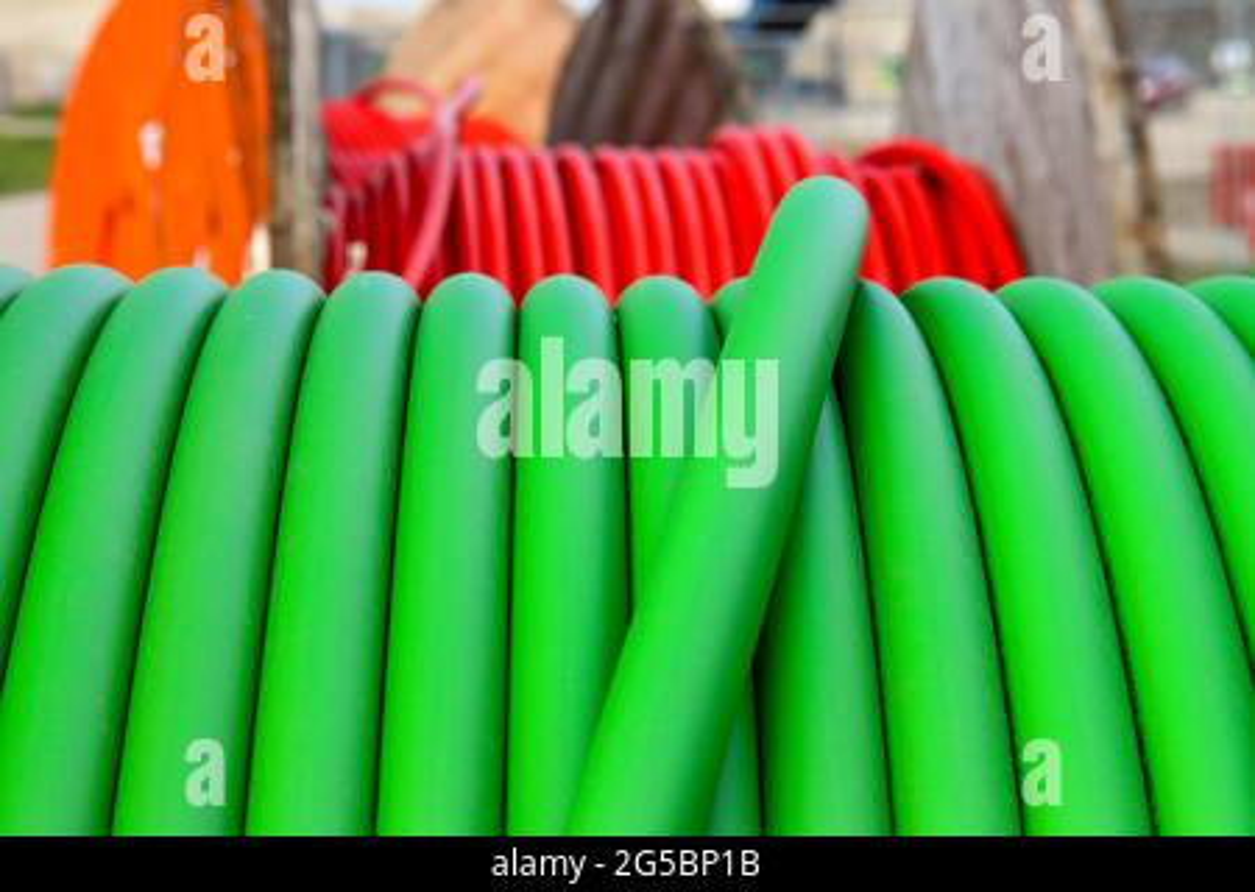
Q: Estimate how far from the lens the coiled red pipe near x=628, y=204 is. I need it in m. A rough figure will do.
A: 3.3
